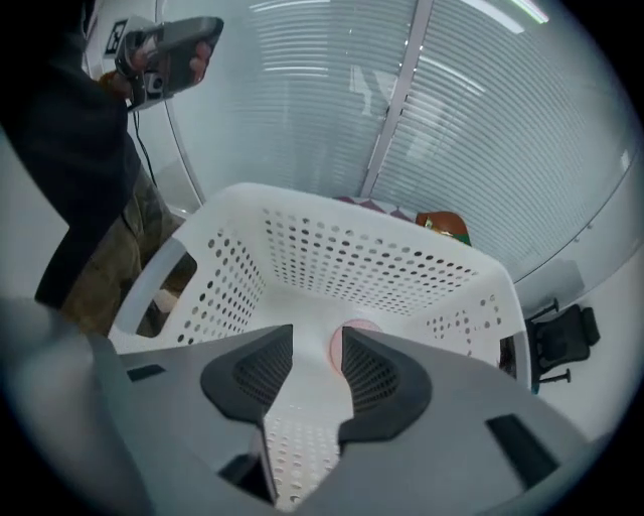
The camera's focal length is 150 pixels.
Question: What's the depth to the point at x=381, y=117 (centimetres)? Tell me briefly.
Answer: Measured from the camera, the point at x=381, y=117 is 38.7cm away.

